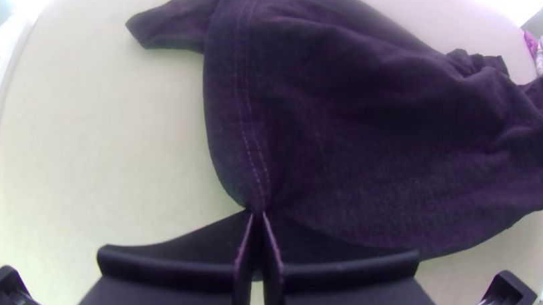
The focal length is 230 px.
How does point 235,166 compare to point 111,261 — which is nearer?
point 111,261

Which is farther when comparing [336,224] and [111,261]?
[336,224]

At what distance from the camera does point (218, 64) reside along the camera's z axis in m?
0.133

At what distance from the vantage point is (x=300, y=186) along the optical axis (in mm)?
127

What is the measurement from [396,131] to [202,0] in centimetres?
17.6

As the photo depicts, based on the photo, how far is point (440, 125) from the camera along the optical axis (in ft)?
0.458

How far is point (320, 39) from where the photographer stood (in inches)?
5.35

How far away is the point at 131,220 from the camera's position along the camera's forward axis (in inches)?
4.58

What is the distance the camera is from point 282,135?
0.425 ft

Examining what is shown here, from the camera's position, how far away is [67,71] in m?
0.133

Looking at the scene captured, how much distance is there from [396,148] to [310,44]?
8.9cm

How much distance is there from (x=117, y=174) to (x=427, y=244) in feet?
0.704

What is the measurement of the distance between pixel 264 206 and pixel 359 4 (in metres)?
0.179

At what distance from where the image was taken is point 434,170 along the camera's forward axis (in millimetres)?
138

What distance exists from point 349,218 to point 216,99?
4.16 inches

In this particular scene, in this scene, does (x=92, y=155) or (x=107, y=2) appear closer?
(x=92, y=155)

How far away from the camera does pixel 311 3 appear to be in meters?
0.152

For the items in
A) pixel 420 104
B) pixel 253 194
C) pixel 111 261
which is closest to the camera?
pixel 111 261

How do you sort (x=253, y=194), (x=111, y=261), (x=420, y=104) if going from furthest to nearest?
1. (x=420, y=104)
2. (x=253, y=194)
3. (x=111, y=261)

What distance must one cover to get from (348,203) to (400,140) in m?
0.058

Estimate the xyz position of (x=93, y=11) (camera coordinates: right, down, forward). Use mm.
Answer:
(-180, -148, 149)

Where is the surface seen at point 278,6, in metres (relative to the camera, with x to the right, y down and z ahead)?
(0.007, -0.108, 0.146)

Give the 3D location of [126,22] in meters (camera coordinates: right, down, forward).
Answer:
(-0.115, -0.107, 0.137)
